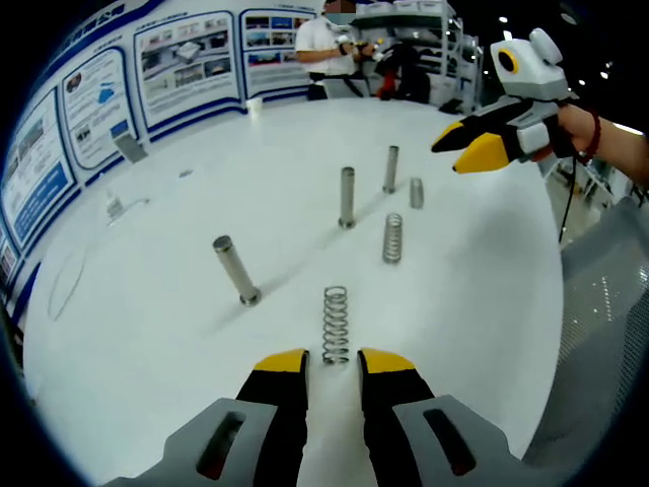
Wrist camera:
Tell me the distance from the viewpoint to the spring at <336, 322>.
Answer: Roughly 13.7 centimeters from the viewpoint.
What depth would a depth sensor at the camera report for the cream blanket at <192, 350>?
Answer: I can't find the cream blanket in this picture.
